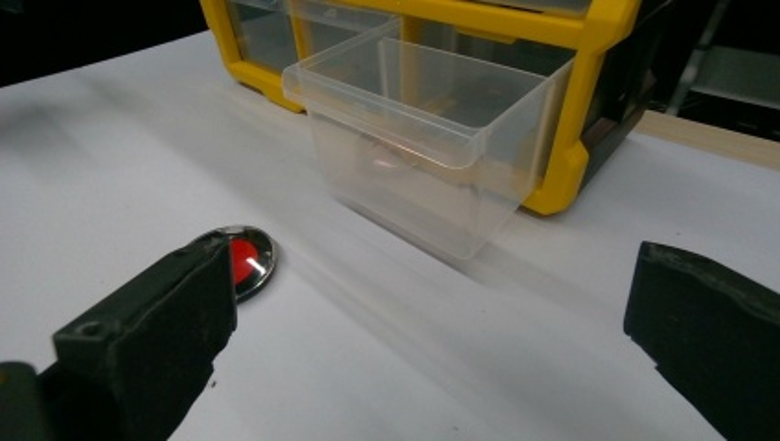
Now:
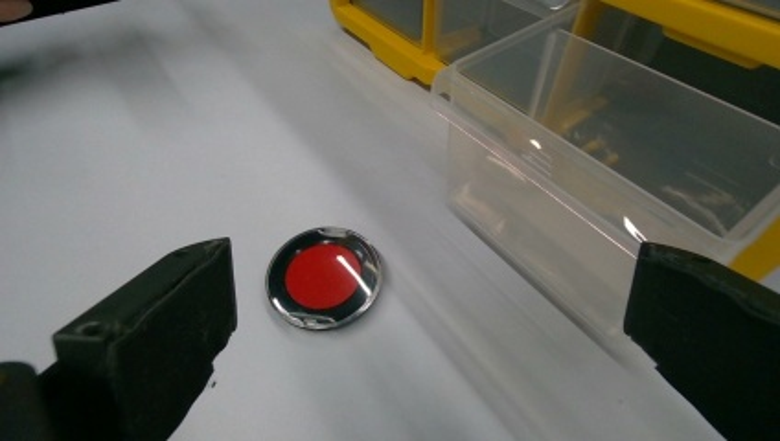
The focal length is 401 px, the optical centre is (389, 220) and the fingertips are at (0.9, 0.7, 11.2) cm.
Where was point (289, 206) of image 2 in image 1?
[192, 218]
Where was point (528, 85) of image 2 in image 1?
[377, 84]
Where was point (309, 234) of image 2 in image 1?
[211, 234]
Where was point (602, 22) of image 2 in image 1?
[424, 35]
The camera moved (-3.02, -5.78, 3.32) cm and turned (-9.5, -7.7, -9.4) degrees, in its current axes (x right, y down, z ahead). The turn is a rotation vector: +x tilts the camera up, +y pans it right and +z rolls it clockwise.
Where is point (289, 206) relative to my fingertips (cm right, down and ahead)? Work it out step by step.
Match in image 1: (192, 218)
Lens distortion: small
Corrected for the turn = (192, 218) rotated by (9.5, 7.7, 9.4) degrees = (260, 126)
Parallax in y = 126 - 206 = -80 px
Pixels from centre = 126 - 220 = -94 px
Depth = (focal length * move down - pixels from centre * move ahead) / parallax = (401 * (-5.78) - (-94) * 3.32) / (-80) = (-2317.78 - (-312.08)) / (-80) = -2005.7 / (-80) = 25.1 cm
Right of the camera = (x - centre x) * depth / focal length = (289 - 389) * 25.1 / 401 = -6.3 cm
Down from the camera = (y - centre y) * depth / focal length = (206 - 220) * 25.1 / 401 = -0.9 cm
From the fingertips = (right, down, depth) - fingertips = (-6.3, -0.9, 25.1) - (0.9, 0.7, 11.2) = (-7.2, -1.6, 13.9) cm
Would the fingertips close on that exact spot? no
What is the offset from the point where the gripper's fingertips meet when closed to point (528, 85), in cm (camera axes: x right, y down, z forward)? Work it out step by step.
Match in image 1: (377, 84)
Lens distortion: small
Corrected for the turn = (377, 84) rotated by (9.5, 7.7, 9.4) degrees = (462, 8)
Parallax in y = 8 - 85 = -77 px
Pixels from centre = 8 - 220 = -212 px
Depth = (focal length * move down - pixels from centre * move ahead) / parallax = (401 * (-5.78) - (-212) * 3.32) / (-77) = (-2317.78 - (-703.84)) / (-77) = -1613.94 / (-77) = 21.0 cm
Right of the camera = (x - centre x) * depth / focal length = (528 - 389) * 21.0 / 401 = 7.3 cm
Down from the camera = (y - centre y) * depth / focal length = (85 - 220) * 21.0 / 401 = -7.1 cm
From the fingertips = (right, down, depth) - fingertips = (7.3, -7.1, 21.0) - (0.9, 0.7, 11.2) = (6.4, -7.8, 9.8) cm
Would the fingertips close on that exact spot? no
